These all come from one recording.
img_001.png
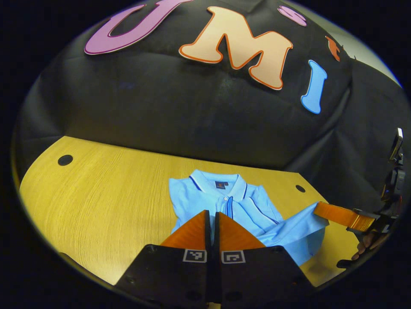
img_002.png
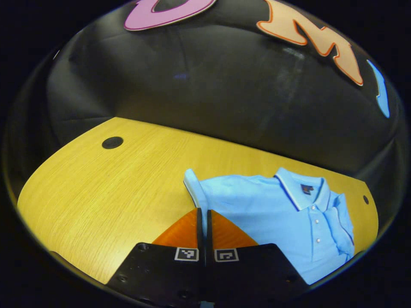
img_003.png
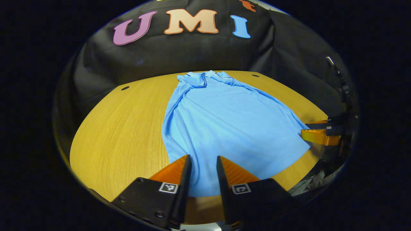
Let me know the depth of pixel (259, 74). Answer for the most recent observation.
roughly 637 millimetres

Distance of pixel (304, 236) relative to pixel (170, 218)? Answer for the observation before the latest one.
roughly 208 millimetres

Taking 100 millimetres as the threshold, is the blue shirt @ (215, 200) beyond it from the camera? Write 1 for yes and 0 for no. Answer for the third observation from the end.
1

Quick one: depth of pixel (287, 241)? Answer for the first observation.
roughly 148 millimetres

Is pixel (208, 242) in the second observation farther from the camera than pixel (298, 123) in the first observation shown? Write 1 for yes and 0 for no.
0

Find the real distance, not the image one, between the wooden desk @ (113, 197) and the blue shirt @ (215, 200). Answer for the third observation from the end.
roughly 211 millimetres

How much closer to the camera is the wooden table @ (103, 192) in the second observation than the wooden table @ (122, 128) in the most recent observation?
42 millimetres

